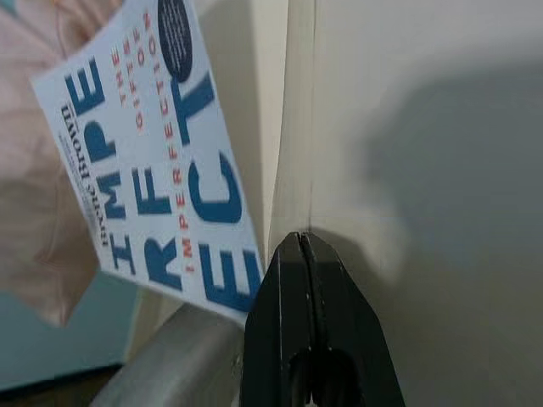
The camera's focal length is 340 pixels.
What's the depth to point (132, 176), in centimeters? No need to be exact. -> 18 cm
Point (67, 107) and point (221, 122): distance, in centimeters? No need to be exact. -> 17 cm
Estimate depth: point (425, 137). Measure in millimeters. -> 87 mm
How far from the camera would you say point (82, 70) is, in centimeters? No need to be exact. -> 19 cm
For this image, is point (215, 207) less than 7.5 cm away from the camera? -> nope
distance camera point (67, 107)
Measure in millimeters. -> 225 mm
